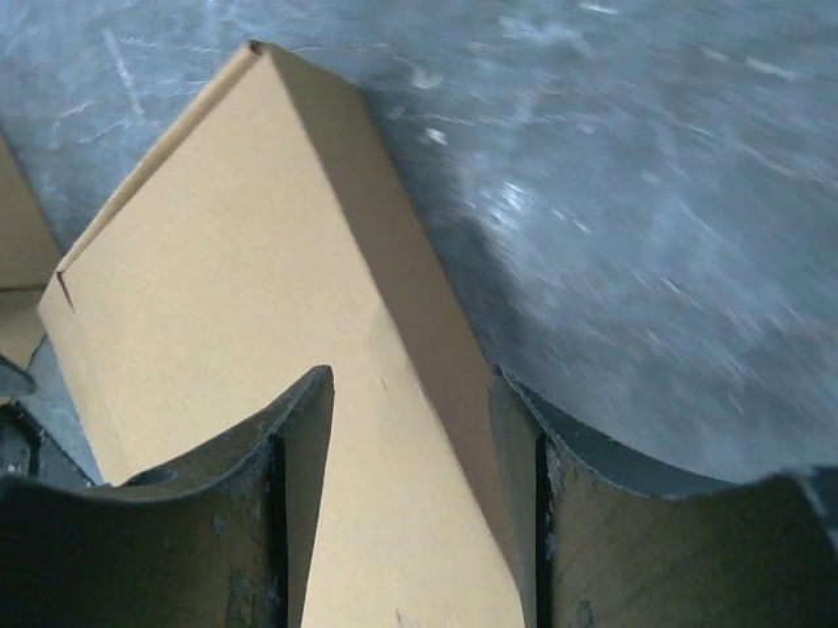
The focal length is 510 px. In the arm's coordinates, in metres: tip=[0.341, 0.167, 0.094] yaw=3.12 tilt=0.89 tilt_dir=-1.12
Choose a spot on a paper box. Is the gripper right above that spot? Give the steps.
Paper box: at (259, 254)
Where the gripper would land: (502, 338)
Gap right in the picture ≈ -0.076 m
Gap up in the picture ≈ 0.036 m
Picture right, in the arm's axes = (cos(yaw), sin(yaw)) = (cos(3.12), sin(3.12)) = (-1.000, 0.022)
Picture up, in the arm's axes = (-sin(yaw), cos(yaw)) = (-0.022, -1.000)
Move = gap right × picture right + gap up × picture up = -0.076 × (-1.000, 0.022) + 0.036 × (-0.022, -1.000) = (0.075, -0.038) m
Goal = tip + move = (0.341, 0.167) + (0.075, -0.038) = (0.416, 0.129) m
Length of the move = √(0.075² + (-0.038)²) = 0.084 m
Lined up (within 0.02 m)? 0.084 ≥ 0.02, so no
